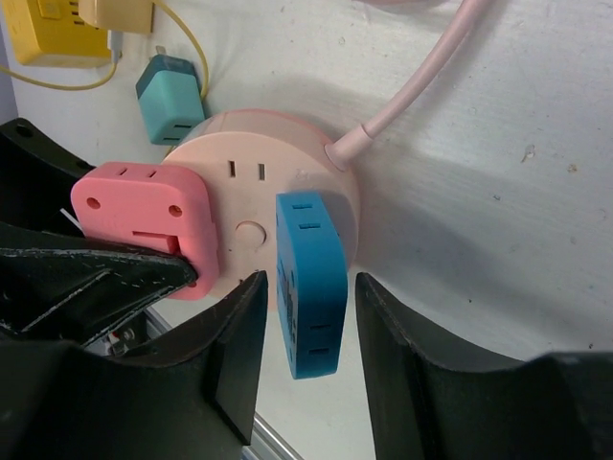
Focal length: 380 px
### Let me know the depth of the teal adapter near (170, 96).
9.1 inches

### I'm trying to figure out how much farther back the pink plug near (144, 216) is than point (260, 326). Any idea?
1.1 inches

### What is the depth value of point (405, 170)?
6.8 inches

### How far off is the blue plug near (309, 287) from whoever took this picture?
4.6 inches

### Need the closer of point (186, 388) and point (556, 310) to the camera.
point (186, 388)

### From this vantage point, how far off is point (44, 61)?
11.4 inches

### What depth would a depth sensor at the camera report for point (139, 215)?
6.1 inches

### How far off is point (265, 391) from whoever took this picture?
11.9 inches

